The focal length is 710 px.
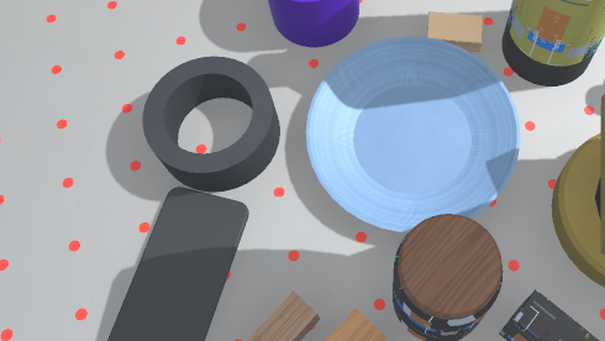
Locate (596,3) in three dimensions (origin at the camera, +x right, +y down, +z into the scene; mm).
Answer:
(226, -129, 518)

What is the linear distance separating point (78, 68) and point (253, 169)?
210 millimetres

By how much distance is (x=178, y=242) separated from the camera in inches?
24.63

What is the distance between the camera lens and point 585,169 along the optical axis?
580 mm

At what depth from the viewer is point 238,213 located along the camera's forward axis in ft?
2.063

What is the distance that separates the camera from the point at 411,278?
48.0cm

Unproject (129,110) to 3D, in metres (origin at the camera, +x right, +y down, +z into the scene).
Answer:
(-0.159, -0.057, 0.685)

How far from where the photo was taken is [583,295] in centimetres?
57.8

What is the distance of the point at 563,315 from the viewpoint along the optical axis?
50.3 centimetres

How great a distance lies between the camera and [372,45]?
0.655m

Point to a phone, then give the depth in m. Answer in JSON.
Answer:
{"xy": [177, 286], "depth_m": 0.612}

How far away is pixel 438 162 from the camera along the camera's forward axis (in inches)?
24.78

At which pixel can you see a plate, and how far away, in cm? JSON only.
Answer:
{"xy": [413, 132], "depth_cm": 64.2}
